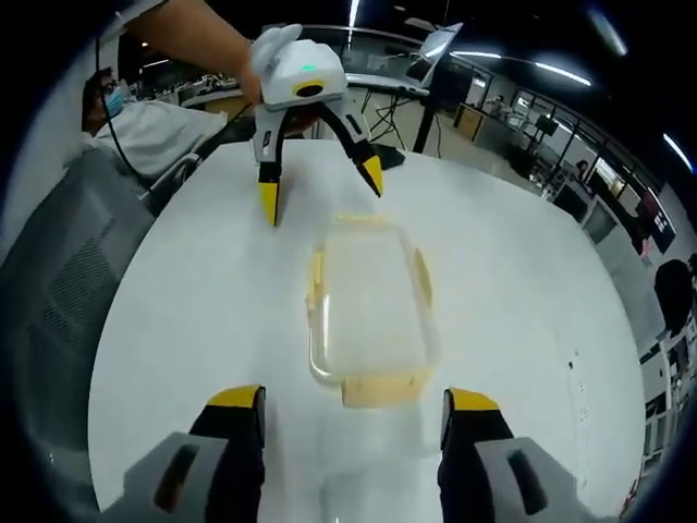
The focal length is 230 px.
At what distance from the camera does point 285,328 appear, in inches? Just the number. 7.3
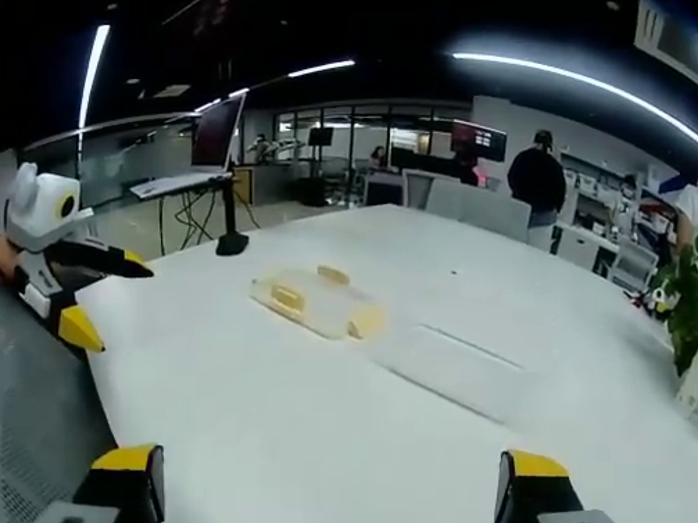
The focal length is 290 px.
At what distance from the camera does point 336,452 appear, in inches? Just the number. 7.4
